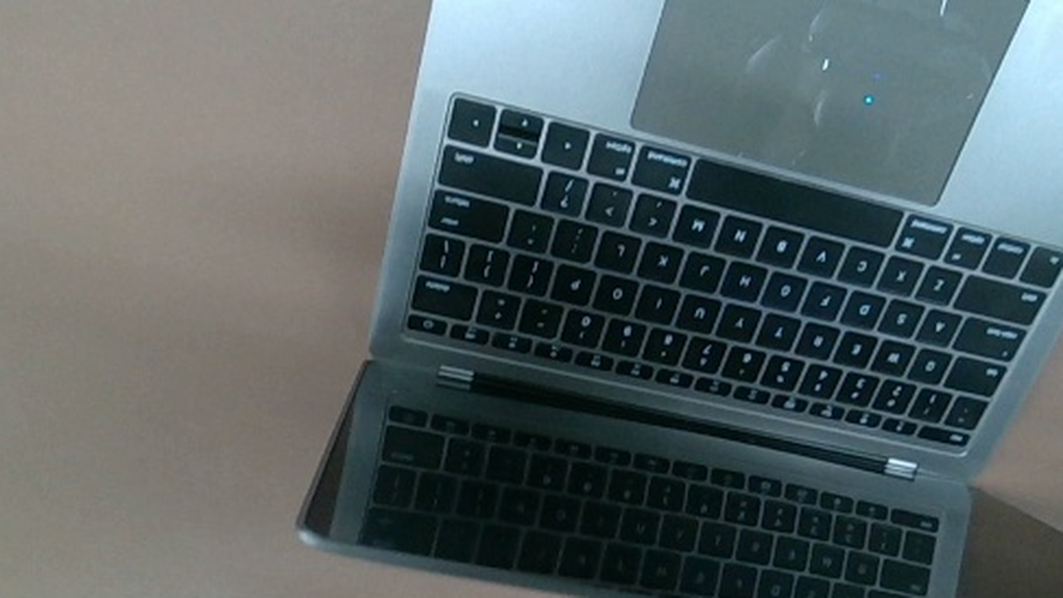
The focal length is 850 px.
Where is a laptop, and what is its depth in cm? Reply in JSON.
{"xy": [769, 182], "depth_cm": 34.2}
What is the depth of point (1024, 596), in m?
0.27
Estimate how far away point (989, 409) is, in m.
0.39
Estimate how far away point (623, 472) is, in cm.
32.6
